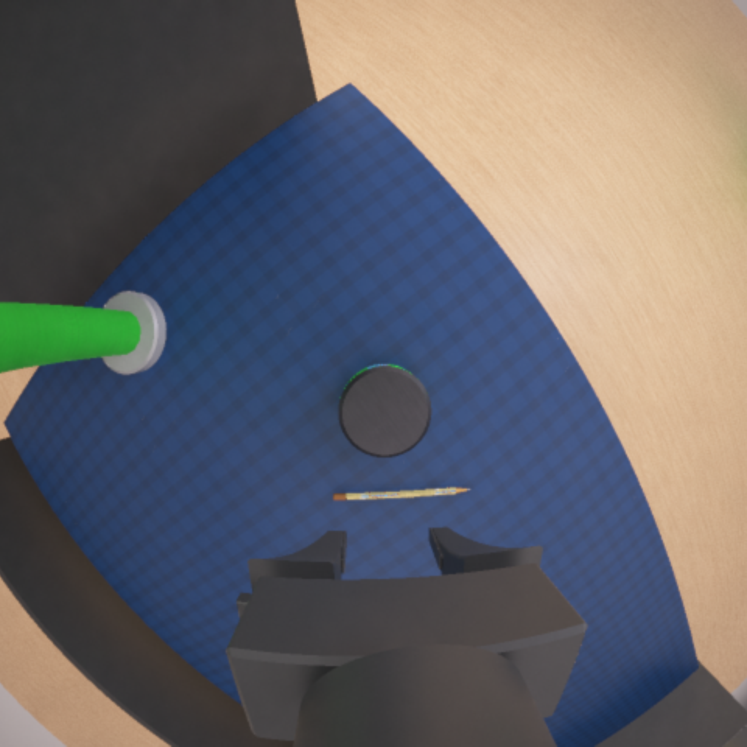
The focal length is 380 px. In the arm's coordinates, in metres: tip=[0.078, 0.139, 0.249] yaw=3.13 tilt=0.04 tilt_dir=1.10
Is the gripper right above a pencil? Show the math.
Pencil: pixel (397, 494)
Spot straight below the gripper: (378, 435)
Error right in the image ≈ 0.020 m
Error up in the image ≈ -0.070 m
Image right, in the arm's axes = (cos(yaw), sin(yaw)) = (cos(3.13), sin(3.13)) = (-1.000, 0.012)
Image up, in the arm's axes = (-sin(yaw), cos(yaw)) = (-0.012, -1.000)
Move = error right × image right + error up × image up = 0.020 × (-1.000, 0.012) + (-0.070) × (-0.012, -1.000) = (-0.019, 0.070) m
Goal = tip + move = (0.078, 0.139) + (-0.019, 0.070) = (0.059, 0.209) m
Distance to move = √((-0.019)² + 0.070²) = 0.073 m
Lined up (within 0.02 m)? 0.073 ≥ 0.02, so no
